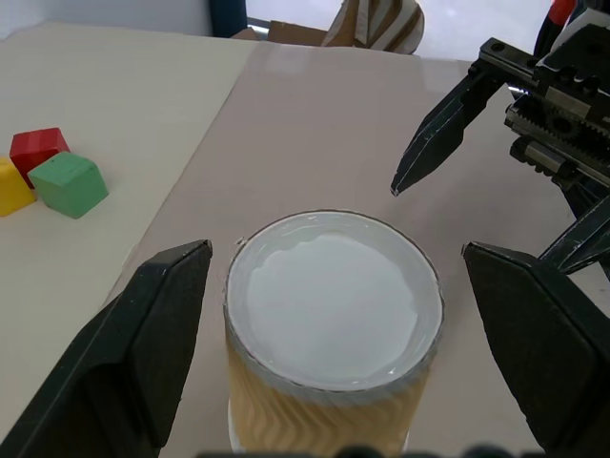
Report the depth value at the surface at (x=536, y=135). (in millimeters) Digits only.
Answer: 178
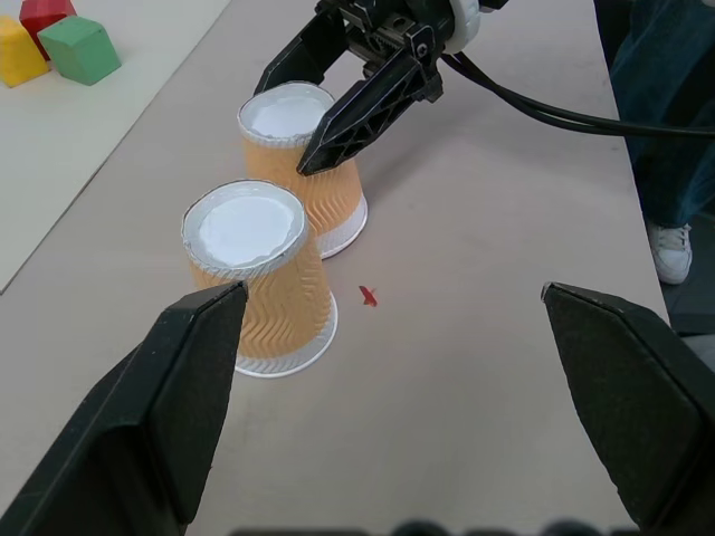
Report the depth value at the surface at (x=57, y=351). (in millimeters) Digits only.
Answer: 247
